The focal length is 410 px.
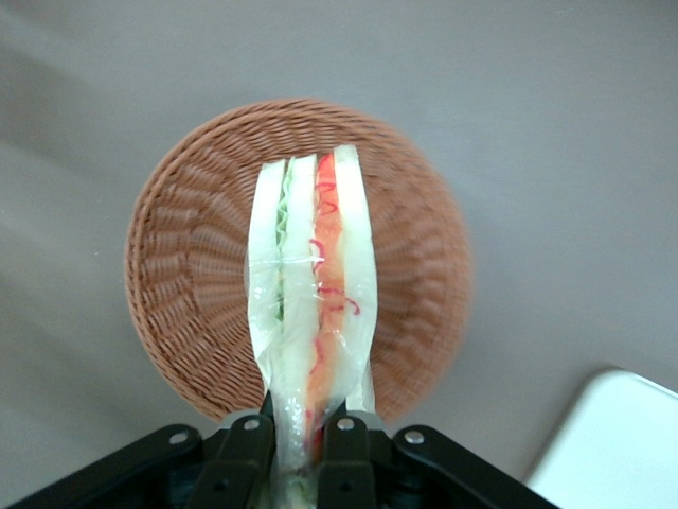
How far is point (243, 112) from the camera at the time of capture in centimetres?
32.7

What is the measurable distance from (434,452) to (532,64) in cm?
36.5

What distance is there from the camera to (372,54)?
366 millimetres

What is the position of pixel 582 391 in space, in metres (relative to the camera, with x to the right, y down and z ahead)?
(0.230, 0.126, 0.391)

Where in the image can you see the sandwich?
[314,297]

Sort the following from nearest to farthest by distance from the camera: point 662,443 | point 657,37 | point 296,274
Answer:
1. point 296,274
2. point 657,37
3. point 662,443

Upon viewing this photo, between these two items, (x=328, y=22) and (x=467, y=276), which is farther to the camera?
(x=328, y=22)

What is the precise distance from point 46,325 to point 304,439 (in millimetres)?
430

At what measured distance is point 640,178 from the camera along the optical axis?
36.2 cm

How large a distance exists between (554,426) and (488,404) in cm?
6.7

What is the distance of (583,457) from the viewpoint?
39.7 cm

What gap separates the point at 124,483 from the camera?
0.303 ft

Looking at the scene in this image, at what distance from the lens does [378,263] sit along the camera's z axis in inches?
14.83

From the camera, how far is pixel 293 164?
0.186 m

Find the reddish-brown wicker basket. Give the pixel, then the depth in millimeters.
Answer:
(191, 245), 390 millimeters

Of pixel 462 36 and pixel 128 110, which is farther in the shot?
pixel 128 110

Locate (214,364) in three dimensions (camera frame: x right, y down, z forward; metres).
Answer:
(-0.121, 0.099, 0.390)

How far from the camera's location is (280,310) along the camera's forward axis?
14.2 cm

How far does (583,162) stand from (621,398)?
22.4 cm
